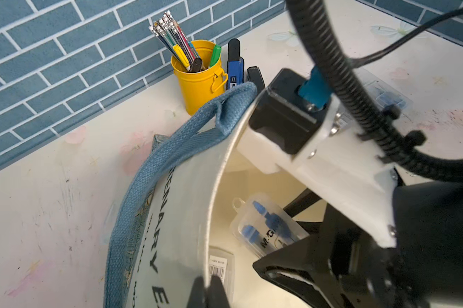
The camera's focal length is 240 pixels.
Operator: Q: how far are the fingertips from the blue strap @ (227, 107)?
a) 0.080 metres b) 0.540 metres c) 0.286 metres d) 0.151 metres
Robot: a) 0.080 metres
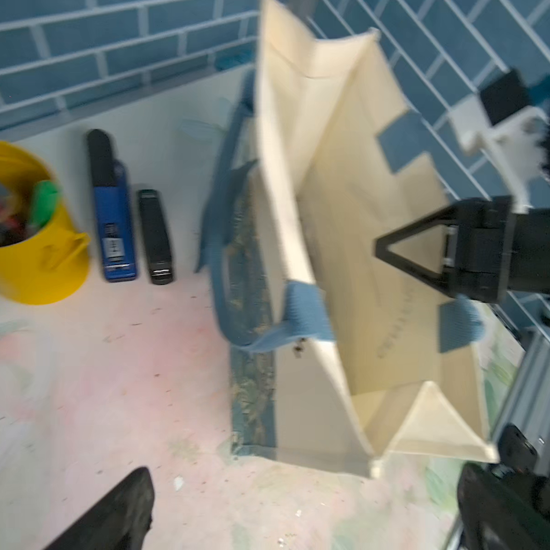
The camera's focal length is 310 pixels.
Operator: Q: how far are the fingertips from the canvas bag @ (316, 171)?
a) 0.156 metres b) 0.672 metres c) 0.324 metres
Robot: c) 0.324 metres
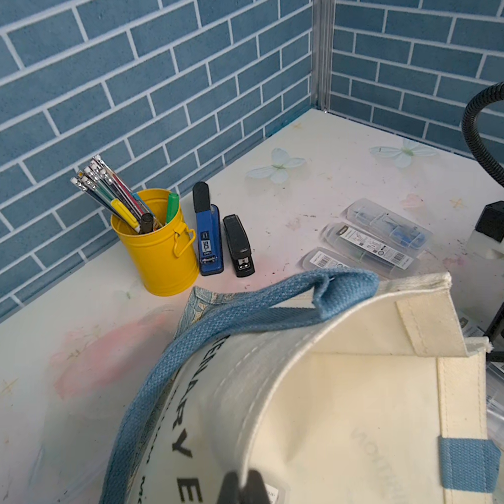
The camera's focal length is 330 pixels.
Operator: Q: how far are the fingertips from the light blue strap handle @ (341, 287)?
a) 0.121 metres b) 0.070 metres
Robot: b) 0.070 metres
